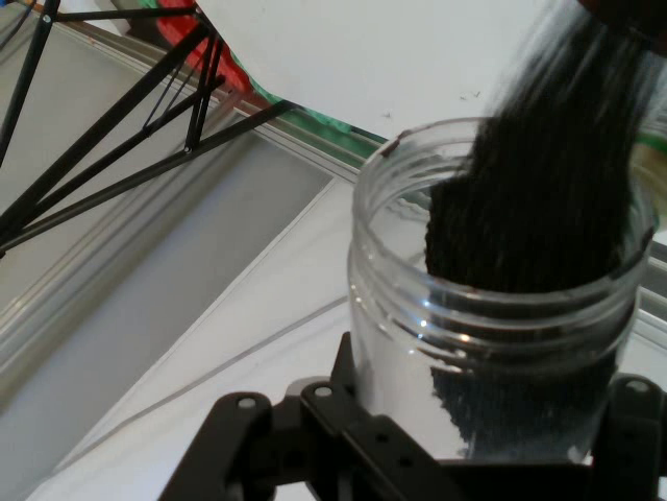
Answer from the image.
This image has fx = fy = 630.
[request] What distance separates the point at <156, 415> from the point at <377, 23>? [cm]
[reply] That's roughly 60.0 cm.
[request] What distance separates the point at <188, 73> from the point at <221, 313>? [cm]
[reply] That's roughly 55.8 cm.
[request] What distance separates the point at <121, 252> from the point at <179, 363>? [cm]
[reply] That's roughly 29.3 cm.
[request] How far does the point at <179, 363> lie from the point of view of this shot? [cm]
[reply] 87.6 cm, roughly.
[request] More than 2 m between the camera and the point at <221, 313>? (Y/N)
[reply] N
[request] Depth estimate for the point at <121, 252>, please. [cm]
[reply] It's about 107.8 cm away.
